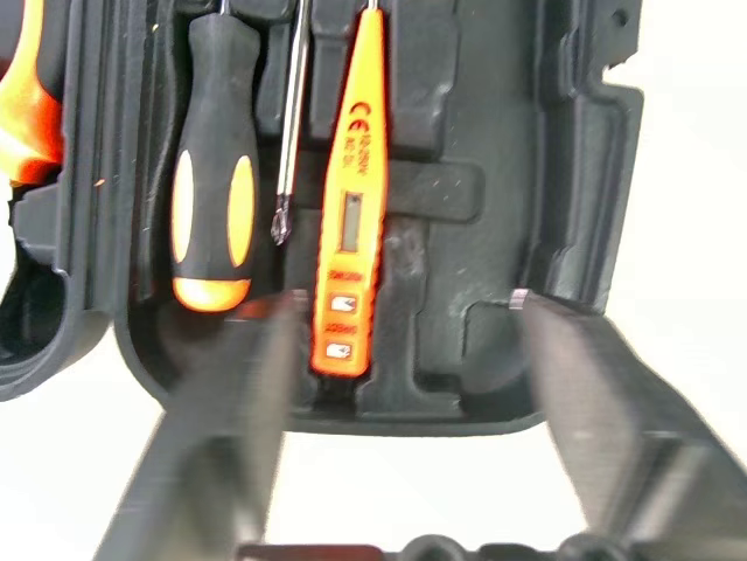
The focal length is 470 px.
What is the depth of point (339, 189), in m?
0.130
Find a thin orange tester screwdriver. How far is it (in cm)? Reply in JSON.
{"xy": [347, 210], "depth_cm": 13.0}
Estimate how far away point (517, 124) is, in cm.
14.9
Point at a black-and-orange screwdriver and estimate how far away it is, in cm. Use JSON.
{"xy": [214, 198], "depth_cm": 12.5}
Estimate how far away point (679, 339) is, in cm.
15.2
